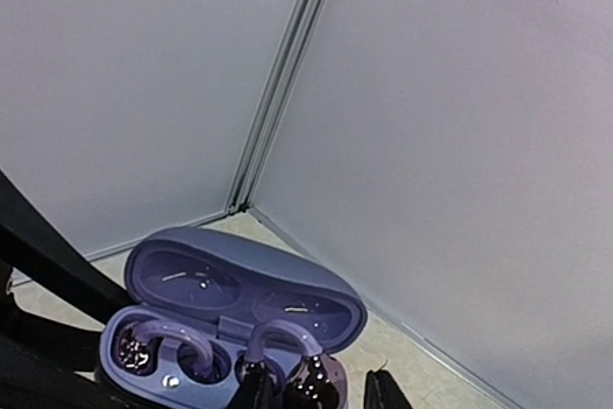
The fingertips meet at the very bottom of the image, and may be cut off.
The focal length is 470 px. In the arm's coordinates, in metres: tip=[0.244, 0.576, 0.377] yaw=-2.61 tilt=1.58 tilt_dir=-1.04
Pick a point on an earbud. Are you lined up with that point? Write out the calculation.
Earbud: at (316, 391)
Spot straight below the gripper: (312, 397)
Error right in the picture ≈ 0.001 m
Error up in the picture ≈ 0.001 m
Picture right, in the arm's axes = (cos(yaw), sin(yaw)) = (cos(-2.61), sin(-2.61)) = (-0.862, -0.507)
Picture up, in the arm's axes = (-sin(yaw), cos(yaw)) = (0.507, -0.862)
Move = error right · picture right + error up · picture up = 0.001 · (-0.862, -0.507) + 0.001 · (0.507, -0.862) = (0.000, -0.001) m
Goal = tip + move = (0.244, 0.576) + (0.000, -0.001) = (0.244, 0.575) m
Length of the move = √(0.000² + (-0.001)²) = 0.001 m
Lined up (within 0.02 m)? 0.001 < 0.02, so yes
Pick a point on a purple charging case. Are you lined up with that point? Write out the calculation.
Purple charging case: at (207, 280)
Spot straight below the gripper: (312, 397)
Error right in the picture ≈ -0.030 m
Error up in the picture ≈ 0.024 m
Picture right, in the arm's axes = (cos(yaw), sin(yaw)) = (cos(-2.61), sin(-2.61)) = (-0.862, -0.507)
Picture up, in the arm's axes = (-sin(yaw), cos(yaw)) = (0.507, -0.862)
Move = error right · picture right + error up · picture up = -0.030 · (-0.862, -0.507) + 0.024 · (0.507, -0.862) = (0.038, -0.005) m
Goal = tip + move = (0.244, 0.576) + (0.038, -0.005) = (0.282, 0.571) m
Length of the move = √(0.038² + (-0.005)²) = 0.038 m
Lined up (within 0.02 m)? 0.038 ≥ 0.02, so no
